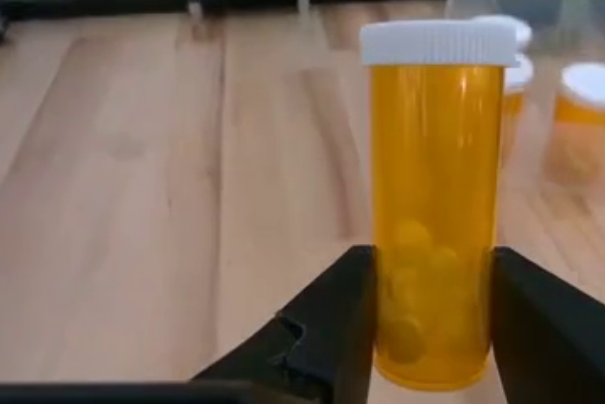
Would the gripper, opening to 0.9 centimetres, be too small for the orange medicine bottle at pixel column 434, row 60?
yes
In which horizontal direction must the orange medicine bottle at pixel column 434, row 60 be translated to be centred in the frame?
left
